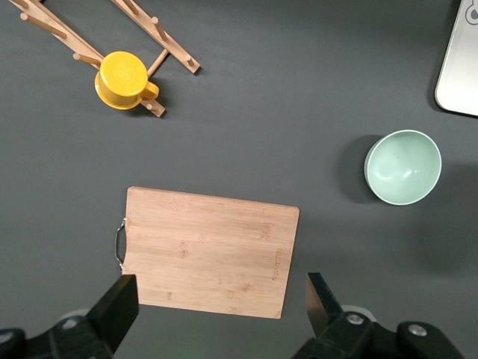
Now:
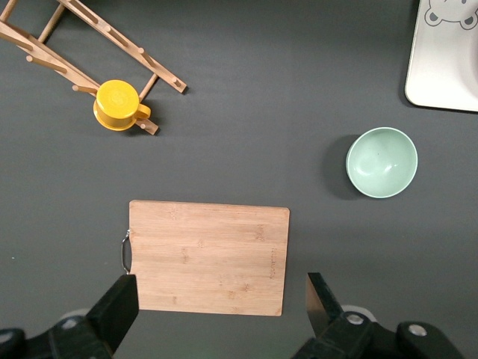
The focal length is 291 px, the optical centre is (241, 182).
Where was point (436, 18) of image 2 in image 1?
[477, 16]
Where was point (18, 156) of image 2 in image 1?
[5, 128]
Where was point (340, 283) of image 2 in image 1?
[344, 289]
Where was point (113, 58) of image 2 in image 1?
[119, 27]
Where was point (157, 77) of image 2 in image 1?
[168, 53]
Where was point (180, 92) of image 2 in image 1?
[192, 72]
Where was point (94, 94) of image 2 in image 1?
[96, 66]
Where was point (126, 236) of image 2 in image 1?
[122, 225]
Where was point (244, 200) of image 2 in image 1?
[252, 196]
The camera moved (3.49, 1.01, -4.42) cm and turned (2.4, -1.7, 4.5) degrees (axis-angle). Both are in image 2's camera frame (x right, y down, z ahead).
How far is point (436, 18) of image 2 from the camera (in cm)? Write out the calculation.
Same point in image 1: (477, 16)
Lens distortion: small
Without the rotation = (477, 16) rotated by (-2.4, 1.7, -4.5) degrees = (472, 10)
Parallax in x = 472 - 436 = 36 px
Pixels from centre = 472 - 241 = 231 px
Depth = (focal length × move right - pixels from centre × move ahead) / parallax = (291 × 3.49 - 231 × (-4.42)) / 36 = (1015.59 - (-1021.02)) / 36 = 2036.61 / 36 = 56.6 cm
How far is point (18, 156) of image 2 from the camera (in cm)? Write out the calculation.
Same point in image 1: (5, 128)
Lens distortion: small
Without the rotation = (5, 128) rotated by (-2.4, 1.7, -4.5) degrees = (17, 159)
Parallax in y = 159 - 156 = 3 px, too small to triangulate
Estimated depth ≈ 59.9 cm
